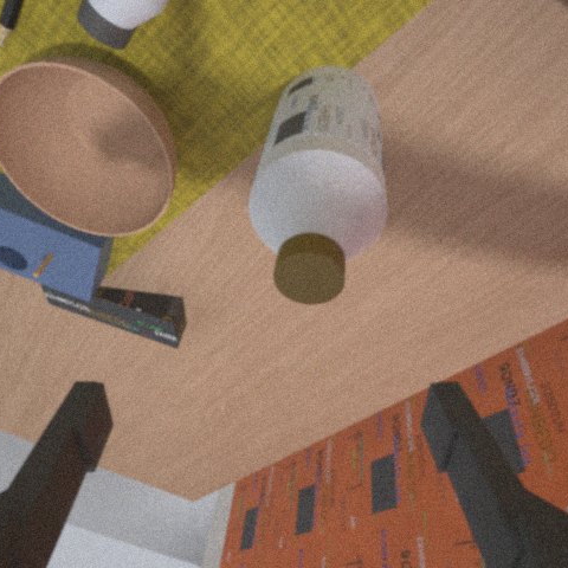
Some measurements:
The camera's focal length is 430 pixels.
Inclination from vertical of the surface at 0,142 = 6 degrees
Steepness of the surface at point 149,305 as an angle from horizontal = 90 degrees
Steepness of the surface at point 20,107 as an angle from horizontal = 68 degrees
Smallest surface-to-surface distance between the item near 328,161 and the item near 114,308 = 7.7 inches
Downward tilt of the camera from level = 45 degrees
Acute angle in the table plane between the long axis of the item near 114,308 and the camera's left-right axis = 4 degrees
